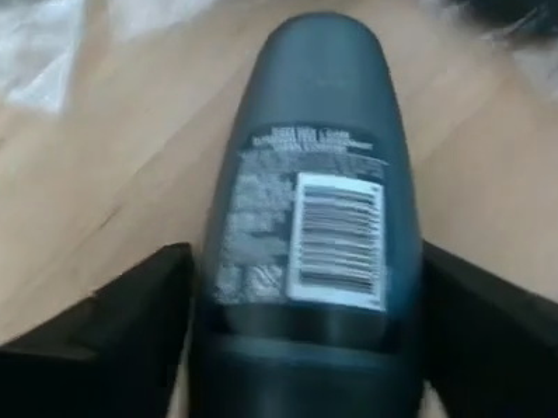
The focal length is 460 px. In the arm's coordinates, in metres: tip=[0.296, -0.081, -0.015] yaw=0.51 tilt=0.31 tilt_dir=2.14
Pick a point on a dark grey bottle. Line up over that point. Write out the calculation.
Dark grey bottle: pixel (314, 209)
Going straight down, the gripper lands at: (291, 253)
Offset right in the picture ≈ 0.002 m
Offset up in the picture ≈ 0.014 m
Picture right, in the arm's axes = (cos(yaw), sin(yaw)) = (cos(0.51), sin(0.51)) = (0.873, 0.488)
Picture up, in the arm's axes = (-sin(yaw), cos(yaw)) = (-0.488, 0.873)
Move = offset right × picture right + offset up × picture up = 0.002 × (0.873, 0.488) + 0.014 × (-0.488, 0.873) = (-0.005, 0.013) m
Goal = tip + move = (0.296, -0.081) + (-0.005, 0.013) = (0.291, -0.068) m
Length of the move = √((-0.005)² + 0.013²) = 0.014 m
Lined up already (within 0.02 m)? 0.014 < 0.02, so yes
